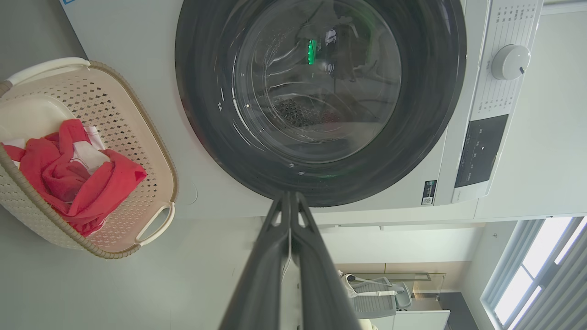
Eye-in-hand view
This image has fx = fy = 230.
Depth reading at the cream basket at column 115, row 138?
A. 27.9 cm
B. 41.4 cm
C. 61.6 cm
-> B. 41.4 cm
What's the distance to the red clothes at column 73, row 174 from the camera position?
A. 18.9 cm
B. 30.7 cm
-> B. 30.7 cm
What's the distance between the surface at column 135, row 115 and the cream basket at column 115, row 138?
A. 3.8 cm
B. 6.7 cm
C. 12.0 cm
-> B. 6.7 cm
Next: the surface at column 45, row 148 or the surface at column 135, row 115, which is closer to the camera?
A. the surface at column 135, row 115
B. the surface at column 45, row 148
-> B. the surface at column 45, row 148
Please give distance of the red clothes at column 73, row 174 from the surface at column 150, row 43.
A. 14.8 cm
B. 24.3 cm
-> B. 24.3 cm
I need to know: is the surface at column 314, row 34 over 70 cm from the camera?
A. No
B. Yes
-> A. No
Is the distance from the camera to the surface at column 194, row 299 smaller than the distance from the camera to the surface at column 150, row 43?
A. No
B. Yes
-> A. No
How far is the surface at column 234, row 239 from where the picture was taken?
A. 103.6 cm
B. 59.4 cm
C. 19.5 cm
D. 34.1 cm
-> A. 103.6 cm
